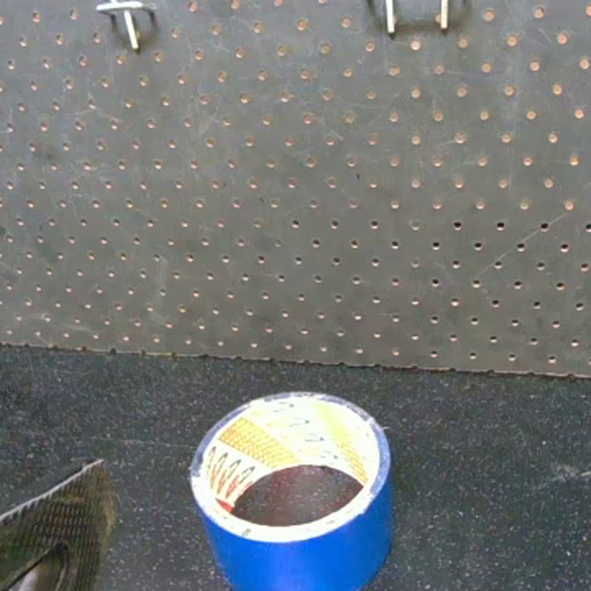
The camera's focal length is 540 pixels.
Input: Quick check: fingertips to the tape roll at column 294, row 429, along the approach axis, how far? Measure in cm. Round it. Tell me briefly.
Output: About 15 cm along the axis.
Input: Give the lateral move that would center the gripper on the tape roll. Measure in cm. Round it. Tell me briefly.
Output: Looks like 4 cm left.
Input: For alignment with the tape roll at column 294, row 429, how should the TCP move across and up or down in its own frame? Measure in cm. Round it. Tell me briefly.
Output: You'd move 4 cm left and 12 cm down.
